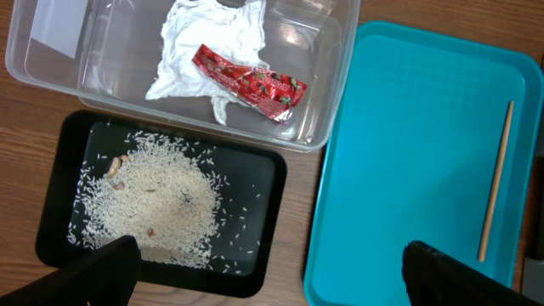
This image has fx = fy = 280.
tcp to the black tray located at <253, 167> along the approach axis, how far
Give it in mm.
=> About 259 mm, forward only.
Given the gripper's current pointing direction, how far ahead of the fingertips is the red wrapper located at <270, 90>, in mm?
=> About 267 mm.
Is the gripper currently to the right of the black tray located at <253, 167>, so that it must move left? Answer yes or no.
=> Yes
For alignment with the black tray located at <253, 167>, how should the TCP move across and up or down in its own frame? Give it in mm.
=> Go 26 mm left and 109 mm down.
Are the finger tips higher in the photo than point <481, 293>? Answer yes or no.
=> Yes.
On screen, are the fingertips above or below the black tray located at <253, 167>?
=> The fingertips appear below the black tray located at <253, 167> in the photo.
